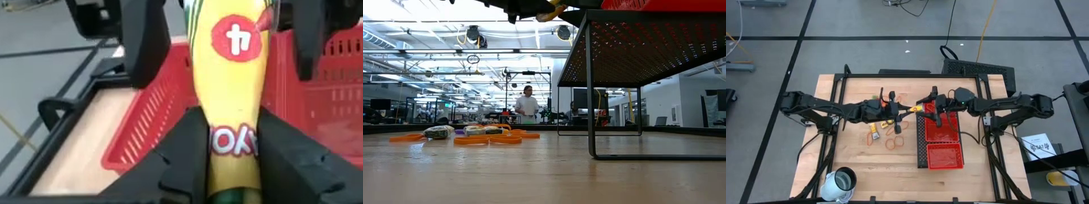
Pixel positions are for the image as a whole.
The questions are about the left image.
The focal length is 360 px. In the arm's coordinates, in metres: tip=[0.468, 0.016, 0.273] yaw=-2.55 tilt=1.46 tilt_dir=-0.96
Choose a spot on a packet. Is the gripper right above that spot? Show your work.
Packet: at (233, 92)
Spot straight below the gripper: (227, 117)
Offset right in the image ≈ 0.004 m
Offset up in the image ≈ -0.011 m (measured in the arm's xy plane; from this camera angle, the point appears above the landing spot)
Image right, in the arm's axes = (cos(yaw), sin(yaw)) = (cos(-2.55), sin(-2.55)) = (-0.830, -0.558)
Image up, in the arm's axes = (-sin(yaw), cos(yaw)) = (0.558, -0.830)
Move = offset right * image right + offset up * image up = 0.004 * (-0.830, -0.558) + (-0.011) * (0.558, -0.830) = (-0.009, 0.007) m
New position = tip + move = (0.468, 0.016) + (-0.009, 0.007) = (0.459, 0.023) m
Distance to move = sqrt((-0.009)^2 + 0.007^2) = 0.011 m
Lined up (within 0.02 m)? 0.011 < 0.02, so yes
